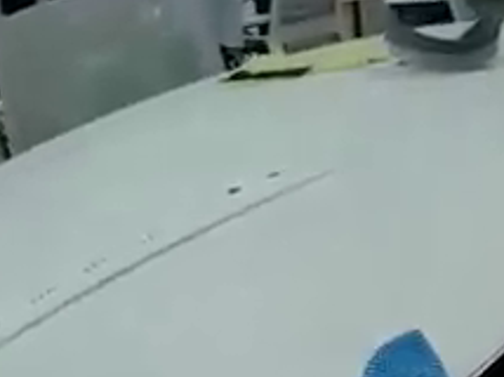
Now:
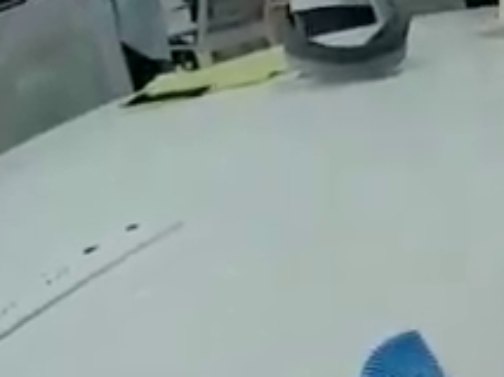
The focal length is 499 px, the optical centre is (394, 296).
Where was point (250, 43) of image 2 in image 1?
[320, 37]
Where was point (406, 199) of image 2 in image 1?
out of view
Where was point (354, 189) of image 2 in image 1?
[480, 156]
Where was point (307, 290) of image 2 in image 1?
[460, 225]
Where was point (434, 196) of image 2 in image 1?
out of view
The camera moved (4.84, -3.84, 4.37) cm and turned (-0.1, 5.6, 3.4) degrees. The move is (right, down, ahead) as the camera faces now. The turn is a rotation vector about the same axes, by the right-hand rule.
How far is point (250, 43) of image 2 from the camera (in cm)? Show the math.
In image 1: (320, 37)
Lens distortion: too large to triangulate
Estimated depth ≈ 237.8 cm
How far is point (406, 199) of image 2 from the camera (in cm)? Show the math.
In image 1: out of view, so can't triangulate
Estimated depth ≈ 29.8 cm
